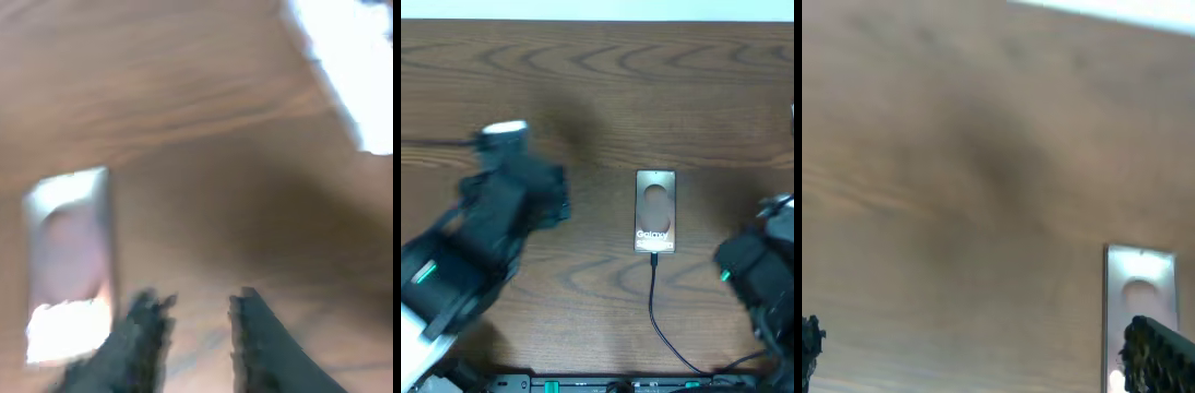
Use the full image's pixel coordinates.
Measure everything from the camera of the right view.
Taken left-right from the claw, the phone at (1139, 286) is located 7.1 in to the right.
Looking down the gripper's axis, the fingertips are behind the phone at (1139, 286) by 10.0 in.
